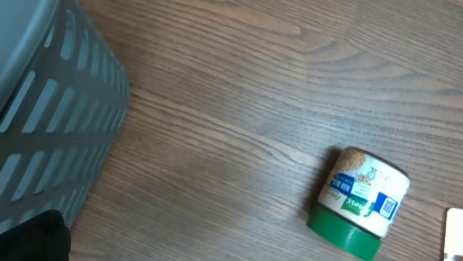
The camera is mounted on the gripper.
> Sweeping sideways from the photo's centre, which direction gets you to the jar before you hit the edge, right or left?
Right
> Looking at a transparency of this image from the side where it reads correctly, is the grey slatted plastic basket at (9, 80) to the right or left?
Left
